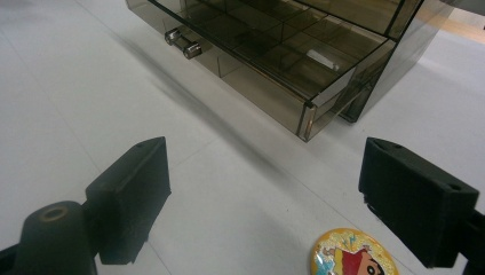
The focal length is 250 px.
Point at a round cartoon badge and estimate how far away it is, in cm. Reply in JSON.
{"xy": [349, 254], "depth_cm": 13.2}
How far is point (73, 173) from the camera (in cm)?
16.5
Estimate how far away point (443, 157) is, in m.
0.181
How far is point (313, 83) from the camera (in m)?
0.218
